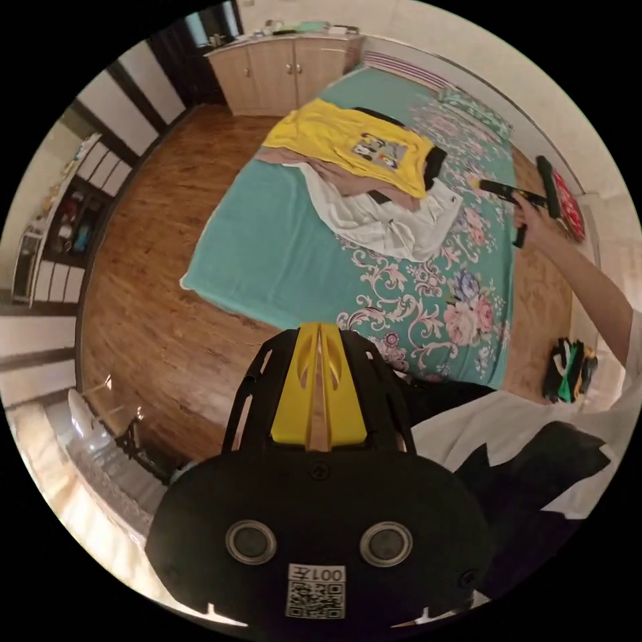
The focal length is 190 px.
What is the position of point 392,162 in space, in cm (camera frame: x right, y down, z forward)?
(27.3, -67.3, 56.8)

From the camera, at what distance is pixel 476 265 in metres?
0.602

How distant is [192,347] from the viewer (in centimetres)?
115.9

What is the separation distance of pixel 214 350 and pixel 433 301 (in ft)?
4.307

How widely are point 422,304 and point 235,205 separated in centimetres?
74.5

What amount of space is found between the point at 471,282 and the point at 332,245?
560 mm

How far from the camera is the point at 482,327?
1.990ft

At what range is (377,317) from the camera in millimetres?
577

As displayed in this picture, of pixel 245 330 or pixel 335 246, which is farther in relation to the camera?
pixel 245 330

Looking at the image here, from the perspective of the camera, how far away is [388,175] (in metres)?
0.563

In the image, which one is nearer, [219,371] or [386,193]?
[386,193]

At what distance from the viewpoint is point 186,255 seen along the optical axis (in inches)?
44.99

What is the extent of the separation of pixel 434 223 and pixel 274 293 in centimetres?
64.5

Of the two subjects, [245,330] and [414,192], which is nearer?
[414,192]

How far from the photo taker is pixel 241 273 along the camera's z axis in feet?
1.817

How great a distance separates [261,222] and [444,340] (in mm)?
758

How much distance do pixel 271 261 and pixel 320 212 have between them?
227mm

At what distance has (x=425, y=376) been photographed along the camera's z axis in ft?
1.951

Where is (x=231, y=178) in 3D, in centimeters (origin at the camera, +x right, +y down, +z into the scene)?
(-77.2, -120.8, 114.6)

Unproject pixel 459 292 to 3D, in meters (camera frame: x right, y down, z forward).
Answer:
(0.506, -0.127, 0.598)

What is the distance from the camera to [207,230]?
539 mm
